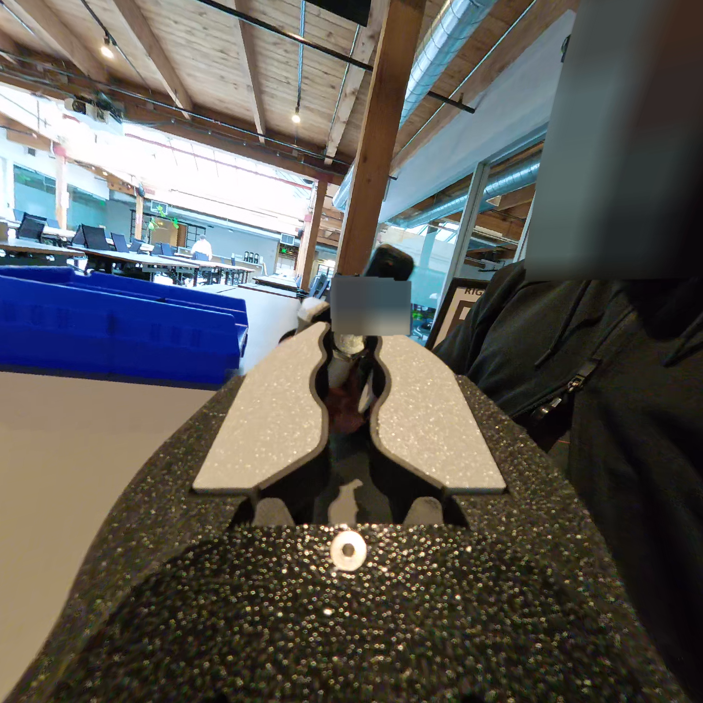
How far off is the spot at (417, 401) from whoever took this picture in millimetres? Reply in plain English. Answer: 86 mm.
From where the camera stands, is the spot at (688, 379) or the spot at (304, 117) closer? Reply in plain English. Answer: The spot at (688, 379) is nearer the lens.
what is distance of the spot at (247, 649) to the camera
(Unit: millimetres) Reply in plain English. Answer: 40 mm, roughly.
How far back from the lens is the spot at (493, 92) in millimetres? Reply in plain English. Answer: The spot at (493, 92) sits about 2872 mm away.
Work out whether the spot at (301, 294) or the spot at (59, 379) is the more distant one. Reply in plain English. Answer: The spot at (301, 294).
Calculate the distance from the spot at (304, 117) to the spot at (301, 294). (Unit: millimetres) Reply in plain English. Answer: Looks like 2821 mm.
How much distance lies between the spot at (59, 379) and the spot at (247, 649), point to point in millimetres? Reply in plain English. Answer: It's about 432 mm.
